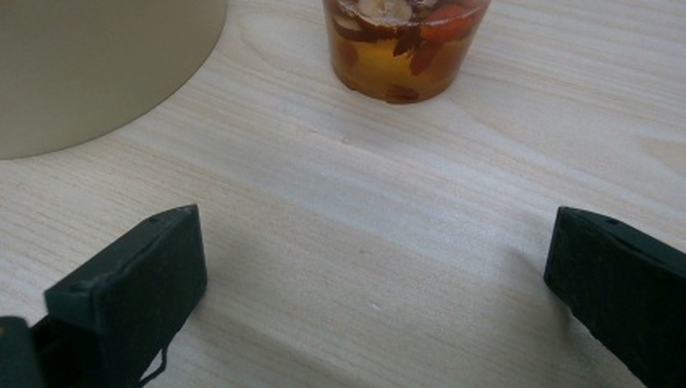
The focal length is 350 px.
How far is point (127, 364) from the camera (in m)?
0.057
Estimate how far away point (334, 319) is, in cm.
9.2
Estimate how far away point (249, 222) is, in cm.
10.5
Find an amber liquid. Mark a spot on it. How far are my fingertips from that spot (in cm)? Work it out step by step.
Where the fingertips would meet: at (370, 214), depth ≈ 11.2 cm
Amber liquid: at (402, 75), depth ≈ 11.3 cm
Forward = object depth - fingertip depth = 11.3 - 11.2 = 0.1 cm
Right of the fingertips ≈ 1.0 cm
Down from the fingertips ≈ -4.5 cm
Distance = √(forward² + right² + down²) = √(0.1² + 1.0² + (-4.5)²) = 4.6 cm
